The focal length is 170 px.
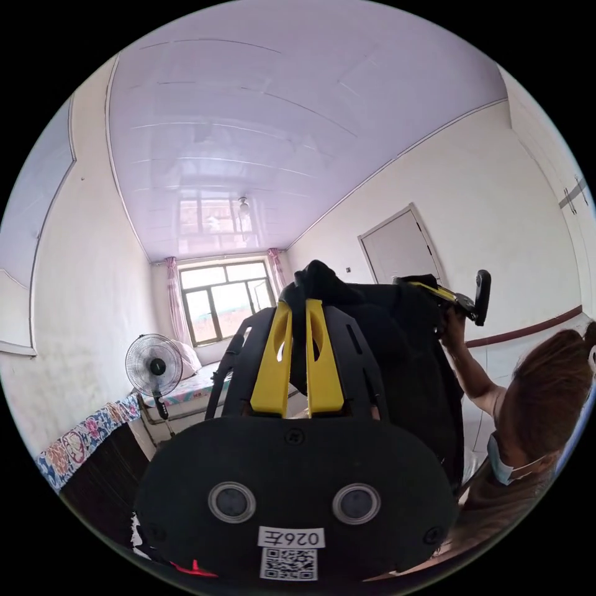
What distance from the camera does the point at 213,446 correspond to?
41 millimetres

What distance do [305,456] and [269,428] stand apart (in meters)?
0.015

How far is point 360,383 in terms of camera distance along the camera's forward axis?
0.069m

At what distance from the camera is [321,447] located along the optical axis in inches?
1.70

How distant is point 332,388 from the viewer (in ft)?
0.225

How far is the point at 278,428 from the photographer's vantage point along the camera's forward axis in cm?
4.8

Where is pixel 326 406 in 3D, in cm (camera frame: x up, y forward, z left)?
(-4.1, 6.2, -1.0)

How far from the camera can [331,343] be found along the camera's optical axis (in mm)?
89

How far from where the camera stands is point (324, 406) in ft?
0.205

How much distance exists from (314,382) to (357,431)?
0.093ft

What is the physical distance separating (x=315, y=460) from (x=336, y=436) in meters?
0.011

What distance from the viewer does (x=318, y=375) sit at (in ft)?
0.242

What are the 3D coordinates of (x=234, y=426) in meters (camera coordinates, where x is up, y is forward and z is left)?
(-0.041, 0.048, 0.022)

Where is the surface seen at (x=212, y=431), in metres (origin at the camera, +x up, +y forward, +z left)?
(-0.043, 0.045, 0.030)

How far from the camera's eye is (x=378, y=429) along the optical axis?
4.7 centimetres
